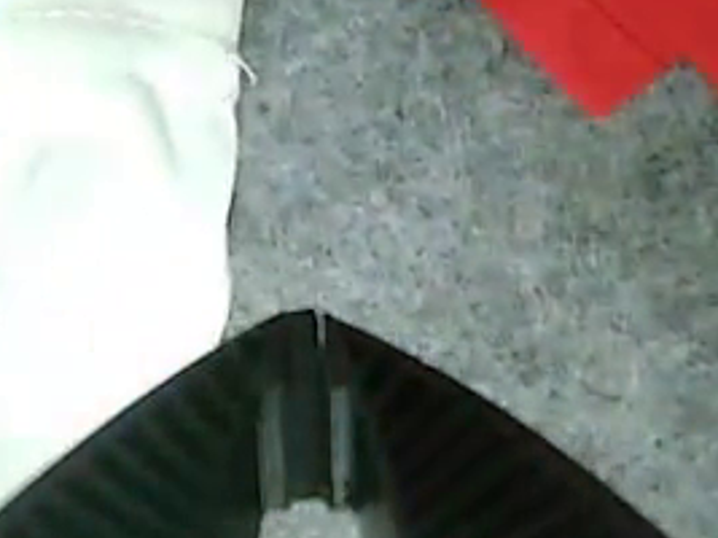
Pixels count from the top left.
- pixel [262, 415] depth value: 118mm
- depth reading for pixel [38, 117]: 159mm
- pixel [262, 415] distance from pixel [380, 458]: 13mm
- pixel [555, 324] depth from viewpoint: 196mm
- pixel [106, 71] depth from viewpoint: 159mm
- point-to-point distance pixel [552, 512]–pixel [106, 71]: 88mm
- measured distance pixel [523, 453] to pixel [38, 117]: 83mm
